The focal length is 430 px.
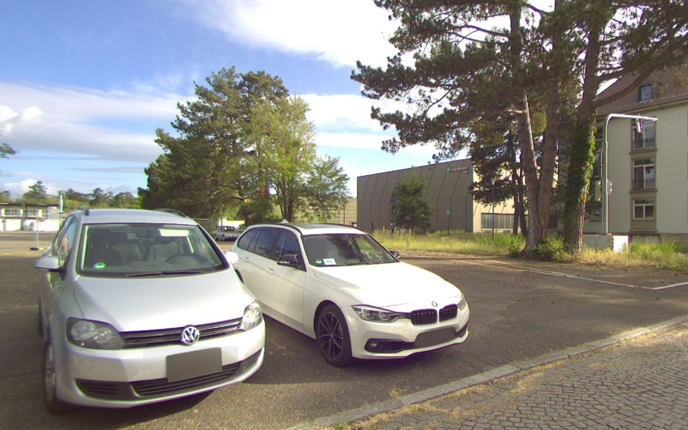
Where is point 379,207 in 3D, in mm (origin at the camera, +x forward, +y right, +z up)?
(73116, 5977, 1295)

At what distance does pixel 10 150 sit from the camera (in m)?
13.0

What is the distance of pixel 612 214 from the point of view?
40.7 meters

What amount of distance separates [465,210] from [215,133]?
3256cm

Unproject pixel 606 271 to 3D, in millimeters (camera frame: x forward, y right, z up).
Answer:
(12165, 7571, -1568)

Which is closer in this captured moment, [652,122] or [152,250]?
[152,250]

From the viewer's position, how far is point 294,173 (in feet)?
156

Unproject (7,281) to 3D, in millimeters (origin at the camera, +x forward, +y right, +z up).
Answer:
(8949, -6680, -1270)

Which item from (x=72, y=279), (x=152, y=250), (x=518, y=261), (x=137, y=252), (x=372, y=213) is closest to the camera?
(x=72, y=279)

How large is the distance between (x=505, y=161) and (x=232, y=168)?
25.9 m

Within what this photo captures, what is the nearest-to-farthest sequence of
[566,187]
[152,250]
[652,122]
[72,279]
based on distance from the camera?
[72,279]
[152,250]
[566,187]
[652,122]

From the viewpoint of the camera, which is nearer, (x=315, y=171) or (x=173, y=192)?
(x=315, y=171)

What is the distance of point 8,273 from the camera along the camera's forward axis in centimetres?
997

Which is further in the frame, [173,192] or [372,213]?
[372,213]

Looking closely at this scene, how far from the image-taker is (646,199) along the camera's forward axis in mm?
38288

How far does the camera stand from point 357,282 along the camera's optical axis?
465 cm

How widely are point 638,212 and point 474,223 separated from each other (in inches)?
785

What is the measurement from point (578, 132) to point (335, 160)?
94.6ft

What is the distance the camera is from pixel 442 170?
199ft

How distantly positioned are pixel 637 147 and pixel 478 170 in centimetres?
1554

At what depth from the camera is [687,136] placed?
3557 centimetres

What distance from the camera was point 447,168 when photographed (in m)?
59.3

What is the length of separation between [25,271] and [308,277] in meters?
8.74
